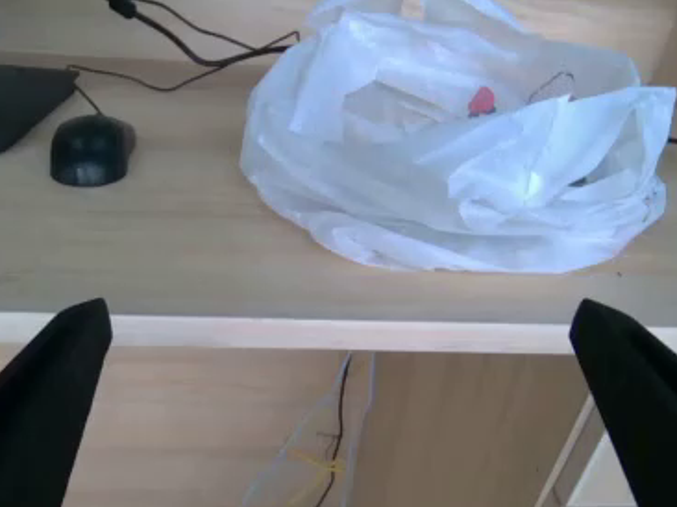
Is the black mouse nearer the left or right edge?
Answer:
left
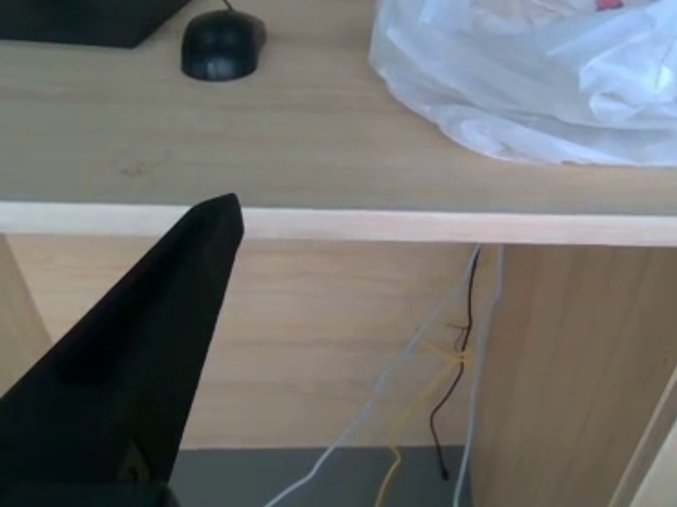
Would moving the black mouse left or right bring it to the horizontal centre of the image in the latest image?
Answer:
right
